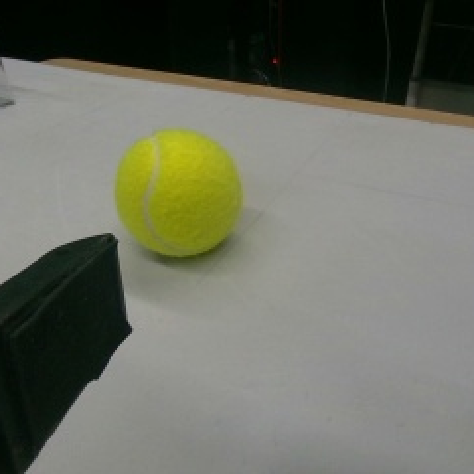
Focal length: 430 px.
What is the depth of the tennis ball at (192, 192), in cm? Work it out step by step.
Physical span ≈ 6.1 cm
Endpoints: (115, 192), (241, 192)
Apparent span = 241 − 115 = 126 px
Distance from the camera = focal length × physical span ÷ apparent span = 430 × 6.1 ÷ 126 = 20.8 cm
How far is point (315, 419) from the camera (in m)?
0.162
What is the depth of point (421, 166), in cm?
33.6
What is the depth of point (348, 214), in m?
0.278
